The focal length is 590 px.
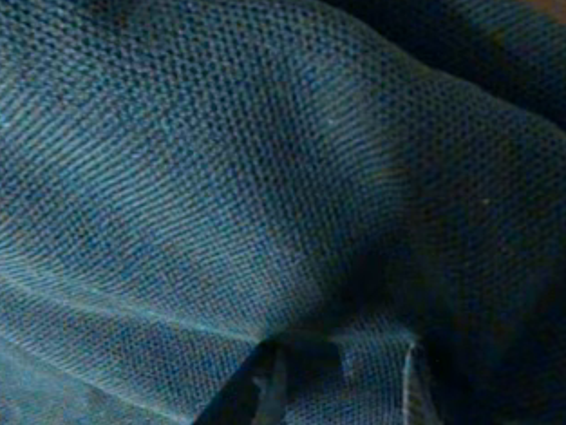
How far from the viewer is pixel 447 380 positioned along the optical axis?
3.20 inches

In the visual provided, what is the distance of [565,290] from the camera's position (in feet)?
0.263

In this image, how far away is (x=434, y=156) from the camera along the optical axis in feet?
0.244

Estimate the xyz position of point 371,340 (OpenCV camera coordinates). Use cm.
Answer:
(1.4, 2.0, 9.2)

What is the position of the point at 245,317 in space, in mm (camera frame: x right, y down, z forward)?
(-5, 16, 92)

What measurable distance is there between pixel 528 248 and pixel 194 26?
5.3 centimetres

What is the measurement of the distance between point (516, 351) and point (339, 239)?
32 mm

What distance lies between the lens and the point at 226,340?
0.103m

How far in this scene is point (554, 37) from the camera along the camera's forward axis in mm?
77

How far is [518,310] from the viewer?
0.082 m

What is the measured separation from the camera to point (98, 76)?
0.078 m

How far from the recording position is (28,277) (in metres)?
0.100

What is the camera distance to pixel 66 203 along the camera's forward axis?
8.9 cm

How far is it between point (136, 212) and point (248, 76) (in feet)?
0.085

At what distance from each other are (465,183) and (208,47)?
0.038 meters

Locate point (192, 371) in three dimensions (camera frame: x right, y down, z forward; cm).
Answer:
(-1.5, 2.8, 10.7)

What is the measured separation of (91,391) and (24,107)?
2.55 inches

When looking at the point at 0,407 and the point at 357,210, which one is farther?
the point at 0,407

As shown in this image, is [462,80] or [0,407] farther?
[0,407]

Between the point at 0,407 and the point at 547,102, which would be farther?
the point at 0,407
